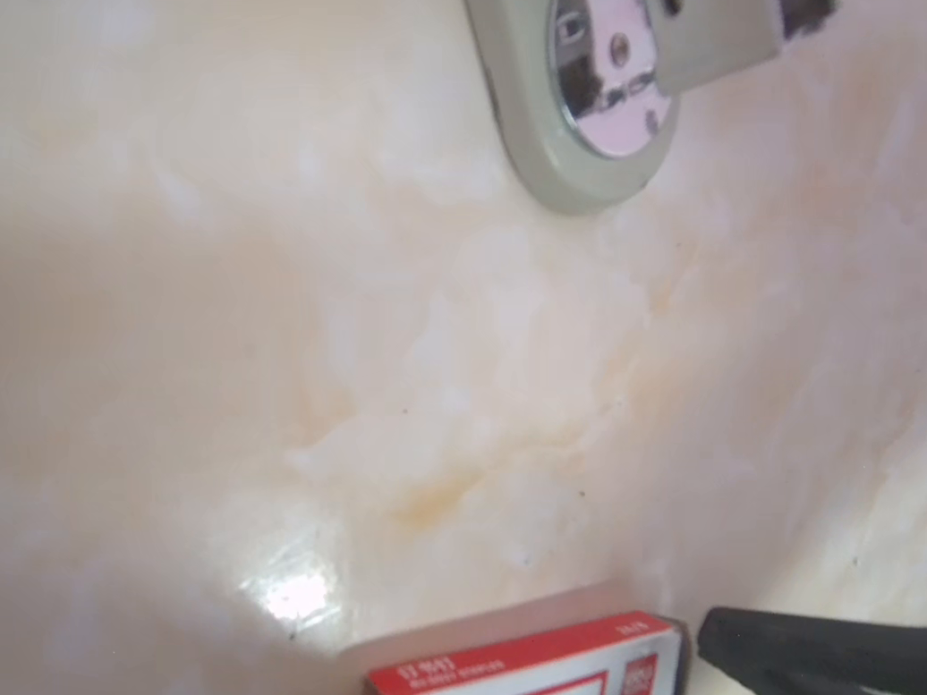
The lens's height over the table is 8.0 cm.
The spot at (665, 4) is 2.3 cm above the table.
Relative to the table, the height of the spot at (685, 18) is 2.5 cm.
